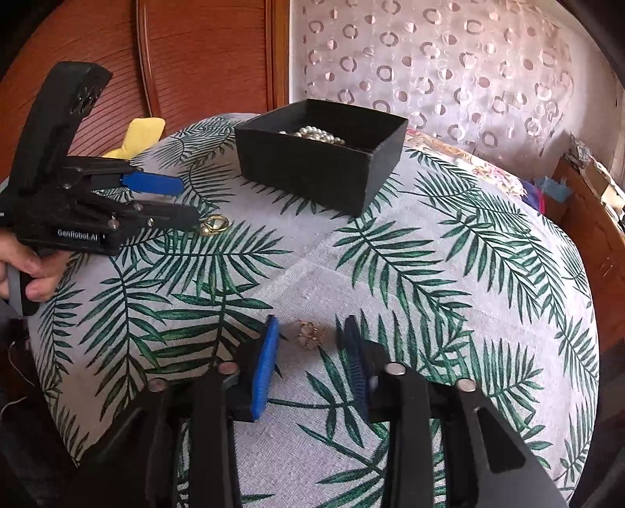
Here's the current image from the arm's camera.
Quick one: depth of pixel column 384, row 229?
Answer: 18.1cm.
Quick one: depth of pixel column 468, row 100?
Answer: 122.1cm.
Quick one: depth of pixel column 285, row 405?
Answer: 10.4cm.
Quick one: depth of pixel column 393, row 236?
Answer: 17.7cm.
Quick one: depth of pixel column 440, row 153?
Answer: 97.3cm.
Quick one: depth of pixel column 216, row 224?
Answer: 18.4cm.
